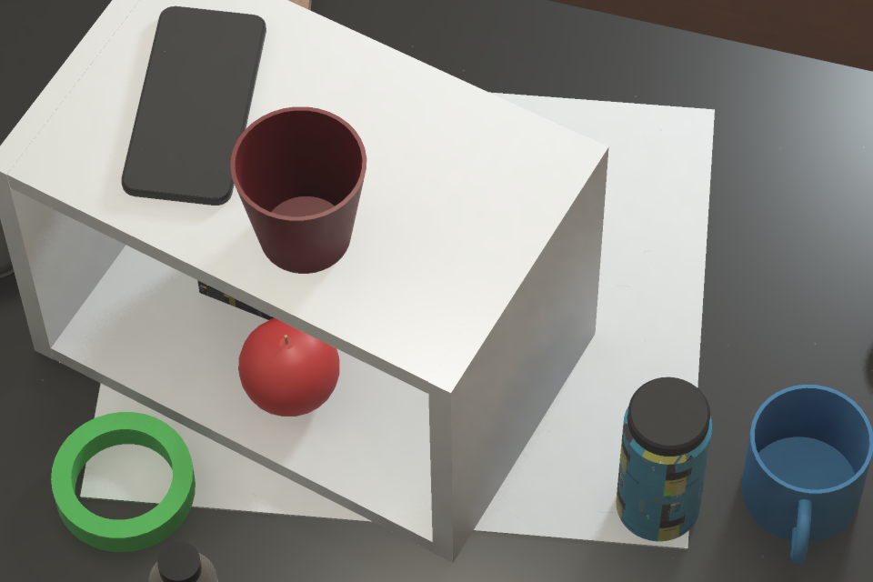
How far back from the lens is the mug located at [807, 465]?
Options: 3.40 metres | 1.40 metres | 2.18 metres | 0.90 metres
2.18 metres
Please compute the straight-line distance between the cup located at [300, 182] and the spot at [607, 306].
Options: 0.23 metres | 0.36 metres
0.36 metres
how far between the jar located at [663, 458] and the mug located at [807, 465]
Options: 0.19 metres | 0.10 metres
0.19 metres
